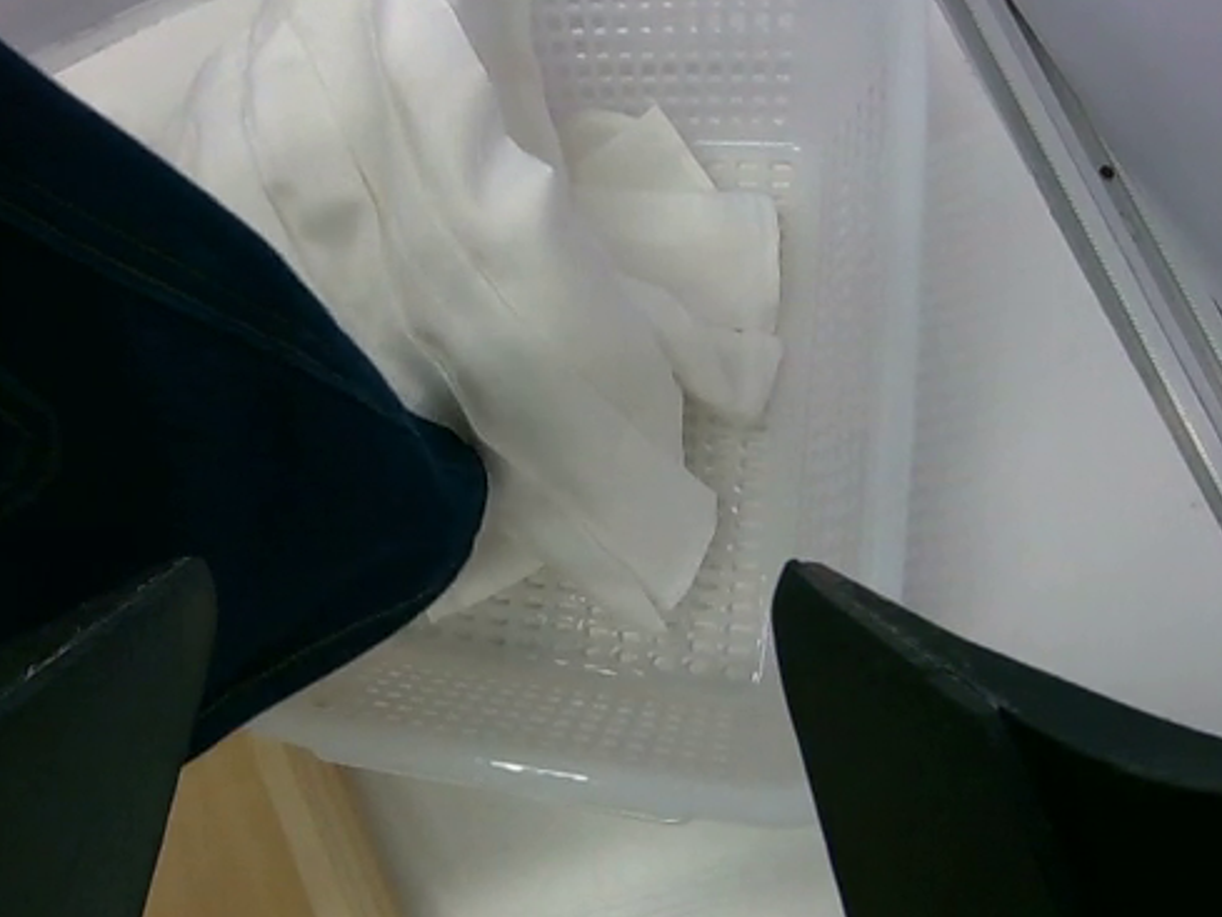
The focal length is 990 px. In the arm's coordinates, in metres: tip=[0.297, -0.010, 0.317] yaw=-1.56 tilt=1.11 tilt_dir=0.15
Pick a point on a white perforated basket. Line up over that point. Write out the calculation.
White perforated basket: pixel (798, 343)
Where the gripper would land: (666, 631)
Gap right in the image ≈ 0.064 m
Gap up in the image ≈ 0.130 m
Image right, in the arm's axes = (cos(yaw), sin(yaw)) = (cos(-1.56), sin(-1.56)) = (0.011, -1.000)
Image up, in the arm's axes = (-sin(yaw), cos(yaw)) = (1.000, 0.011)
Move = gap right × image right + gap up × image up = 0.064 × (0.011, -1.000) + 0.130 × (1.000, 0.011) = (0.131, -0.063) m
Target = tip + move = (0.297, -0.010) + (0.131, -0.063) = (0.428, -0.073) m
Length of the move = √(0.131² + (-0.063)²) = 0.145 m
Lined up before moving (within 0.02 m)? 0.145 ≥ 0.02, so no
